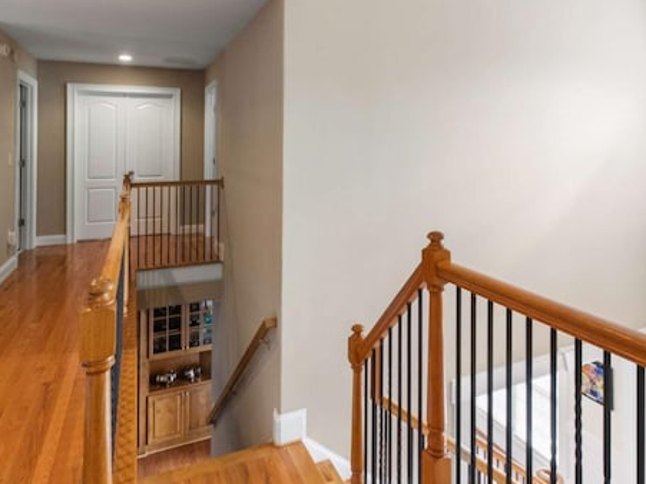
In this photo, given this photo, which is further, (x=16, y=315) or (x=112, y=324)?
(x=16, y=315)

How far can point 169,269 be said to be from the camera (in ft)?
17.7

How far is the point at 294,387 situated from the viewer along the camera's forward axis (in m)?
3.65

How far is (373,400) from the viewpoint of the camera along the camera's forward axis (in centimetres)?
237

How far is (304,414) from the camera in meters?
3.69

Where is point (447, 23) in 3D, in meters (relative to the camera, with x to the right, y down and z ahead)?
(0.97, -1.70, 3.83)

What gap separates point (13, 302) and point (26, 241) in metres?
2.34

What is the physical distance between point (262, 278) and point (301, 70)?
160 centimetres

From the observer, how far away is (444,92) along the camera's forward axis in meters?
3.86

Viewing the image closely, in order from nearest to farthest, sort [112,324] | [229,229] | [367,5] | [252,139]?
[112,324] < [367,5] < [252,139] < [229,229]

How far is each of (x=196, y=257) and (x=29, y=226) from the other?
243 cm

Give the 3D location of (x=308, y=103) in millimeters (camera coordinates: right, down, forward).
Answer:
(-97, -963, 3488)

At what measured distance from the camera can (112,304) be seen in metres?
1.26

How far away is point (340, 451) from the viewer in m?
3.80

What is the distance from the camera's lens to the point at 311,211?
3.58 metres

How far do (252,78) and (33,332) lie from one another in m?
2.59

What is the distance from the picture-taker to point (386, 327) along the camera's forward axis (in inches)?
89.0

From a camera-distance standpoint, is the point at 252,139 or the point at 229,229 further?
the point at 229,229

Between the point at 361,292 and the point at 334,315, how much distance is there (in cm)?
26

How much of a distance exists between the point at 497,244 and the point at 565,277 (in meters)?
0.86

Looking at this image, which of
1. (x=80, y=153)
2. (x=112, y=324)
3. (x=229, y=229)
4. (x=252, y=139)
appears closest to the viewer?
(x=112, y=324)

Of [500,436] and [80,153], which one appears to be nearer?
[500,436]

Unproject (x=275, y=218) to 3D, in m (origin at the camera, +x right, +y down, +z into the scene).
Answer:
(-0.34, -0.17, 3.65)
